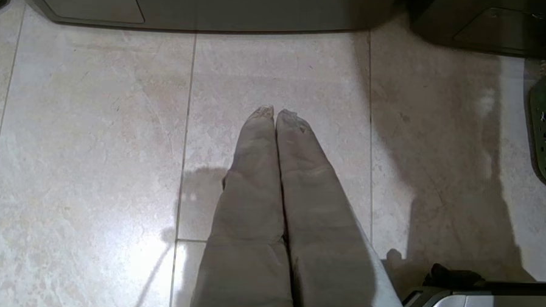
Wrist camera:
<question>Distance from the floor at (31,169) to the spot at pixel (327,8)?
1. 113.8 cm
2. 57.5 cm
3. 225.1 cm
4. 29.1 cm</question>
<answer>2</answer>
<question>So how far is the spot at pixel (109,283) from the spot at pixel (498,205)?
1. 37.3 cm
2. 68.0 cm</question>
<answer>2</answer>
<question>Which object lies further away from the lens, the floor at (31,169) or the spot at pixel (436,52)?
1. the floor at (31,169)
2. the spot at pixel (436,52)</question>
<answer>2</answer>
